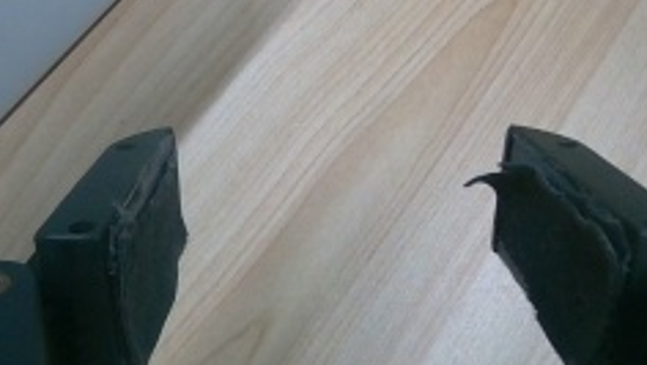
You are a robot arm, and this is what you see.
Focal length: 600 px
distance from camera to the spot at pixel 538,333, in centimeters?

17.5 cm

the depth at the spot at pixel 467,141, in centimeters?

19.1 cm

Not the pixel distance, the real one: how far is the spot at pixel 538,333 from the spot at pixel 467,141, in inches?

2.4 in

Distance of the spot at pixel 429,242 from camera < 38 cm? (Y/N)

Y

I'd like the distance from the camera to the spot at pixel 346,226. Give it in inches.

6.9 in

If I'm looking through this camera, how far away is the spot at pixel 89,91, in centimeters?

17.7 cm

